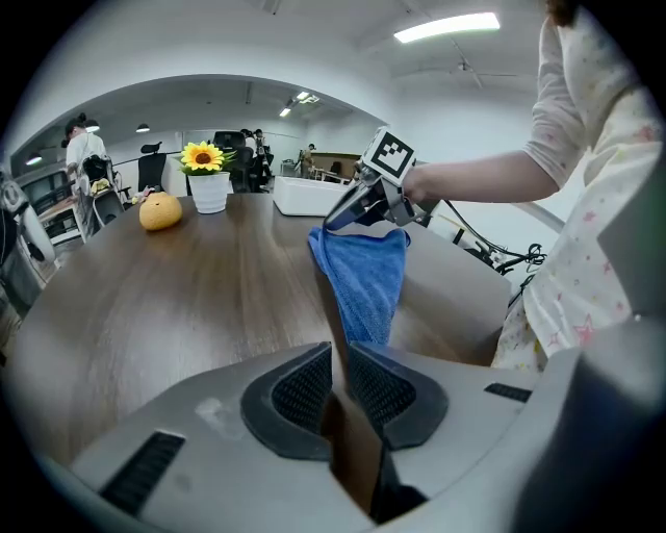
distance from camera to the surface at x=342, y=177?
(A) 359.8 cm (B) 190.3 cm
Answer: (A) 359.8 cm
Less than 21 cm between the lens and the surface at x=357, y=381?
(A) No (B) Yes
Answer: (B) Yes
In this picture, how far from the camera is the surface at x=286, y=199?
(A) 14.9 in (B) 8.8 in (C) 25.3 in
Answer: (A) 14.9 in
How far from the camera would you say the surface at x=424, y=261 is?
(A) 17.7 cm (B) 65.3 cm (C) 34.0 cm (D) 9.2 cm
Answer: (C) 34.0 cm
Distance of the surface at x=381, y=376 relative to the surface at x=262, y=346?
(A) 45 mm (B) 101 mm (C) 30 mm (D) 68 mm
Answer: (B) 101 mm
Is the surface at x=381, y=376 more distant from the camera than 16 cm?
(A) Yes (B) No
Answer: (B) No
